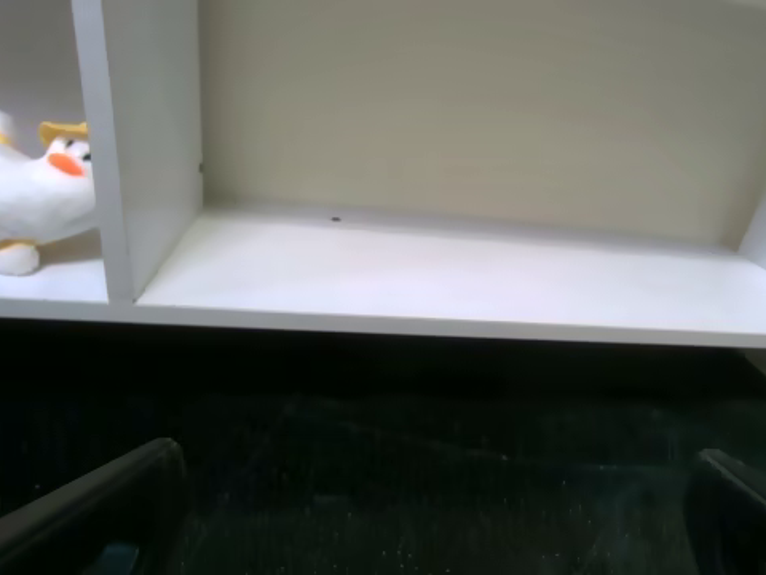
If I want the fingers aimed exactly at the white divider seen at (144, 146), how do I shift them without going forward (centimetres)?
17.1 centimeters left; 0.7 centimeters up

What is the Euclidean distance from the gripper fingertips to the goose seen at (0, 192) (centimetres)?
approximately 32.4 centimeters

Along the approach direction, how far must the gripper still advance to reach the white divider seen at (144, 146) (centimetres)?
approximately 22.4 centimeters

